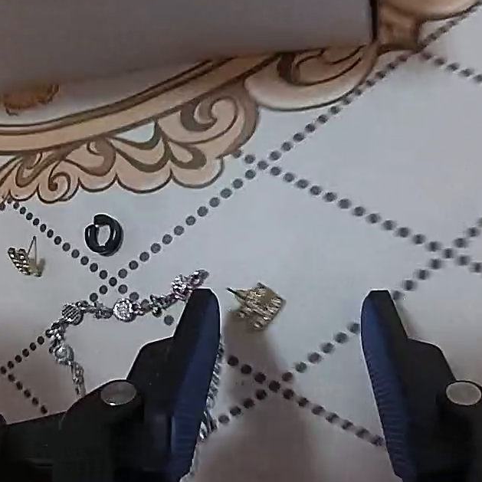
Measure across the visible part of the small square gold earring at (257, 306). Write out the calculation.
True size ≈ 1.5 cm
Endpoints: (233, 288), (273, 319)
Size in the image = √((273 - 233)² + (319 - 288)²) = 51 px
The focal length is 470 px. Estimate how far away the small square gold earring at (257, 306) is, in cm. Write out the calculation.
Distance from the camera = focal length · true size / size in the image = 470 · 1.5 / 51 = 13.8 cm
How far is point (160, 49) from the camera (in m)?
0.158
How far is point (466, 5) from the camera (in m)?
0.153
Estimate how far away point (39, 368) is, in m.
0.144
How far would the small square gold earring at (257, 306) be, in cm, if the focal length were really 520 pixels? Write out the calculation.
Distance from the camera = focal length · true size / size in the image = 520 · 1.5 / 51 = 15.3 cm
